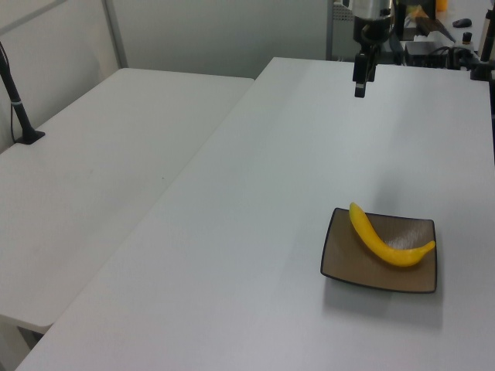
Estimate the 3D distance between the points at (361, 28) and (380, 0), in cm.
6.8
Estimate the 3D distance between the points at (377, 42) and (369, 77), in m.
0.135
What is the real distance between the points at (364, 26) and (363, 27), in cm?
0.2
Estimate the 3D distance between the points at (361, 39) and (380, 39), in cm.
4.0
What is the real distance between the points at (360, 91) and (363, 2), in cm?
18.6
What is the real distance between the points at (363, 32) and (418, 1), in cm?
16.1
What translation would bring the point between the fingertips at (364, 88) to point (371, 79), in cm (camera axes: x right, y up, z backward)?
2.3, 2.6, -2.7
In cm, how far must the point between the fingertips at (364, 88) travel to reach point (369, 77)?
4.5
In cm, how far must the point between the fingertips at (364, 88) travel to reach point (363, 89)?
5.4
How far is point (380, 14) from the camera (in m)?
0.955
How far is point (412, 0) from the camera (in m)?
0.840
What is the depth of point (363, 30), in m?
0.988
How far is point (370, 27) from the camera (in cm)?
98.2
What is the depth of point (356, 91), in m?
1.049
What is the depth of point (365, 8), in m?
0.955
